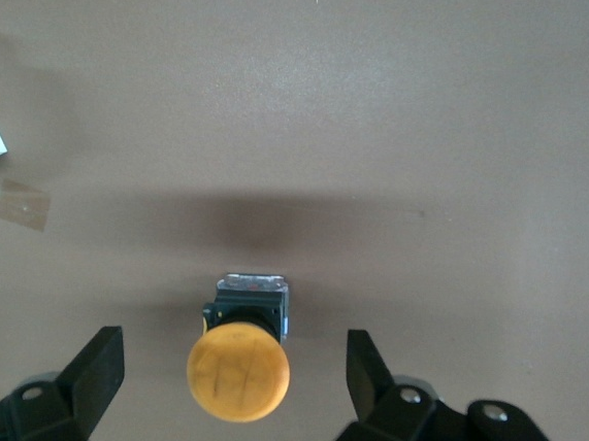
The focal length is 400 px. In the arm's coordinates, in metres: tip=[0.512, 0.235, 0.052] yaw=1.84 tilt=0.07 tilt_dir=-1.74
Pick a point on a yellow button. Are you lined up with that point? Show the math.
Yellow button: pixel (239, 370)
Going straight down, the gripper lands at: (239, 340)
Error right in the image ≈ 0.002 m
Error up in the image ≈ -0.003 m
Image right, in the arm's axes = (cos(yaw), sin(yaw)) = (cos(1.84), sin(1.84)) = (-0.266, 0.964)
Image up, in the arm's axes = (-sin(yaw), cos(yaw)) = (-0.964, -0.266)
Move = error right · image right + error up · image up = 0.002 · (-0.266, 0.964) + (-0.003) · (-0.964, -0.266) = (0.002, 0.003) m
Goal = tip + move = (0.512, 0.235) + (0.002, 0.003) = (0.514, 0.238) m
Distance to move = √(0.002² + 0.003²) = 0.004 m
Lined up (within 0.02 m)? 0.004 < 0.02, so yes
